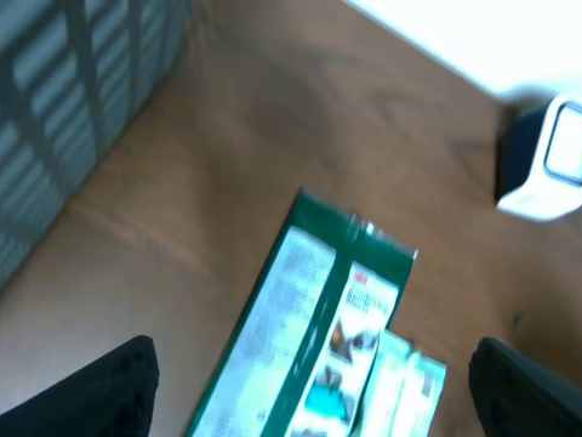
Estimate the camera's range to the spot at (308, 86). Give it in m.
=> 0.419 metres
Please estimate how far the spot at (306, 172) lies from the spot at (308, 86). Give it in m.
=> 0.097 metres
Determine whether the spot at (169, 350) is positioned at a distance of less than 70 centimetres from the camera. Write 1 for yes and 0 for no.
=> 1
